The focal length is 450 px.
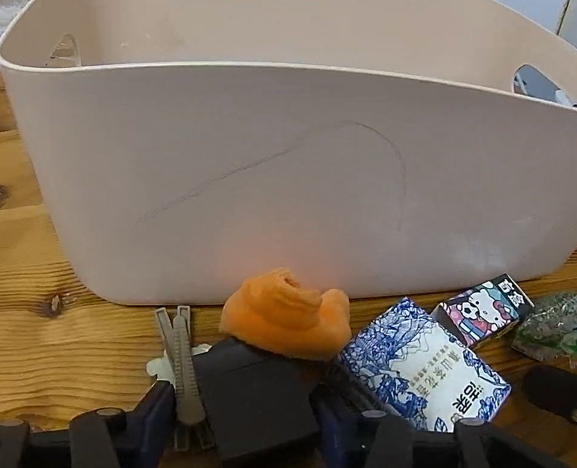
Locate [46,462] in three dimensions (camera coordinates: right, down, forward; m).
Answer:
(-0.054, 0.050, 0.080)

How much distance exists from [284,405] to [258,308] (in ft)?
0.108

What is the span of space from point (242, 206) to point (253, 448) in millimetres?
75

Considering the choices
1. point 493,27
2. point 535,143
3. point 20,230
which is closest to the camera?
point 535,143

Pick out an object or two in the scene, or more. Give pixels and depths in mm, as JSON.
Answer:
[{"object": "blue-and-white packet", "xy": [423, 367], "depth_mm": 162}, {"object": "green bag", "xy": [561, 326], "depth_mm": 170}, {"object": "beige plastic tub", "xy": [302, 146], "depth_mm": 127}, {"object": "orange sock", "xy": [284, 319], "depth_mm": 142}, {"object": "black box", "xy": [255, 404], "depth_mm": 127}, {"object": "cartoon box", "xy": [483, 307], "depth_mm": 188}]

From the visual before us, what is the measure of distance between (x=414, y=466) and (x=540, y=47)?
0.286 metres

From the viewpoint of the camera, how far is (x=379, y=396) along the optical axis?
6.08 inches

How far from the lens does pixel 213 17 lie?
0.275 m

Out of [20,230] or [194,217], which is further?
[20,230]

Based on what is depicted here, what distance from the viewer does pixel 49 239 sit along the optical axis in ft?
0.698

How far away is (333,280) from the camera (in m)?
0.184

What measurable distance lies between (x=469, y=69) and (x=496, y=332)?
0.223 m

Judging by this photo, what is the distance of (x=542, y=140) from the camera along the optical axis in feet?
0.454

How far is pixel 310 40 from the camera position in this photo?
0.989 ft

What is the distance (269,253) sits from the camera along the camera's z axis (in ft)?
0.536

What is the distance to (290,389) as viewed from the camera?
13.0 centimetres

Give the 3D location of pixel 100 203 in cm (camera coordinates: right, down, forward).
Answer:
(-6.0, -1.1, 13.5)

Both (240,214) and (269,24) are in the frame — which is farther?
(269,24)
